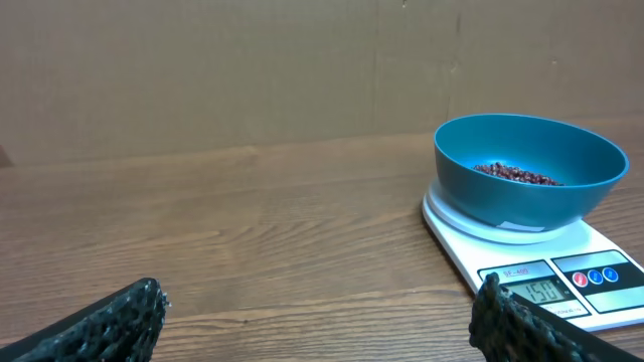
What is the current distance between the fingertips and the bowl located at (555,150) (cm)?
38.9 centimetres
Gripper needs to go left or right to reach the scale located at (561,265)?
right
Would moving the gripper 7 centimetres in its pointing direction leave it still before the scale located at (561,265)? Write 1 for yes and 0 for no.
1
